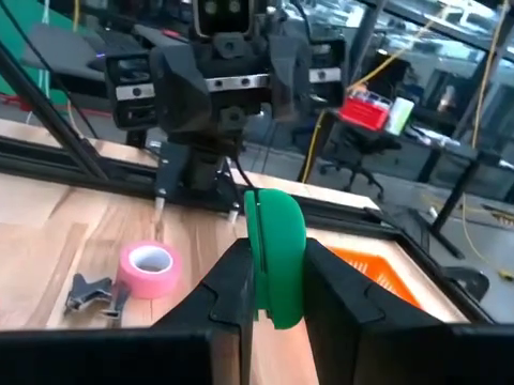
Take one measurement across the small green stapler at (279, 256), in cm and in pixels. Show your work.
Physical span ≈ 3.8 cm
Edge pixels: (272, 188), (287, 329)
Span in the image = √((287 − 272)² + (329 − 188)²) = 142 px
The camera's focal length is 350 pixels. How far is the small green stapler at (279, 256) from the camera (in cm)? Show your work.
Distance from the camera = focal length × physical span ÷ span in the image = 350 × 3.8 ÷ 142 = 9.4 cm
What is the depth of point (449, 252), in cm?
284.9
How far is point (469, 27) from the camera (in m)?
3.474
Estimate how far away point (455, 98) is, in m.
3.712
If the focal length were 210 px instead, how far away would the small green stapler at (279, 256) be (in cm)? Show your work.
Distance from the camera = focal length × physical span ÷ span in the image = 210 × 3.8 ÷ 142 = 5.6 cm
